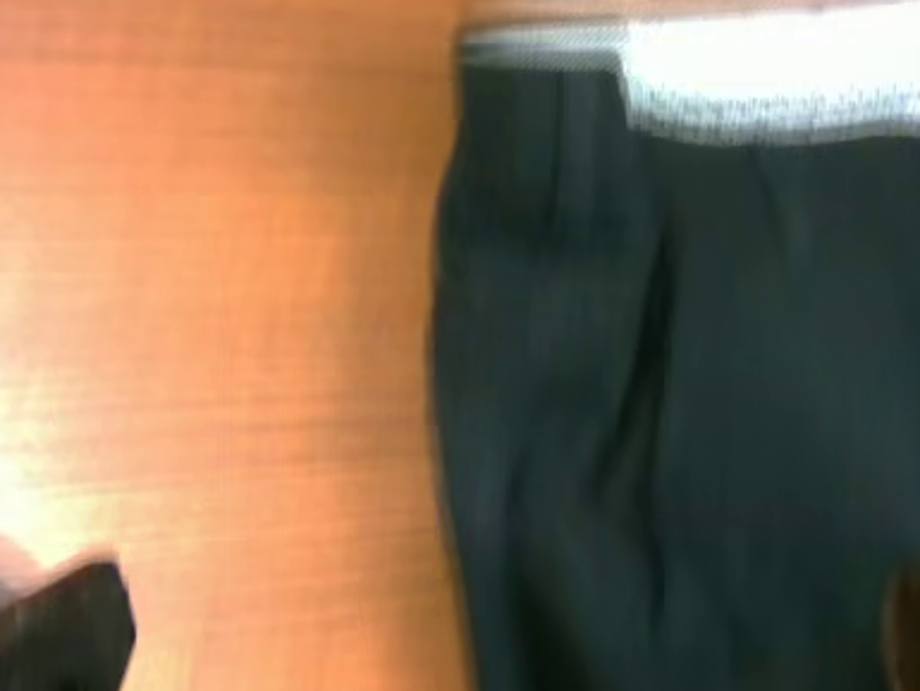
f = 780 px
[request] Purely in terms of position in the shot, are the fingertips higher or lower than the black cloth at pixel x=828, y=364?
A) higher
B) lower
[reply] B
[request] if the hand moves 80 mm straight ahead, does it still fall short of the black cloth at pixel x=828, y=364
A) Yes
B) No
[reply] A
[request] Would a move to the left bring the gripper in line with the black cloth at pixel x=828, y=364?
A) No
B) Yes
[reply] A
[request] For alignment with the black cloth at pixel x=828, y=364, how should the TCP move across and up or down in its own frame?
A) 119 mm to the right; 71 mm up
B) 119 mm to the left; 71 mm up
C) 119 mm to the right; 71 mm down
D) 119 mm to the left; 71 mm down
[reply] C
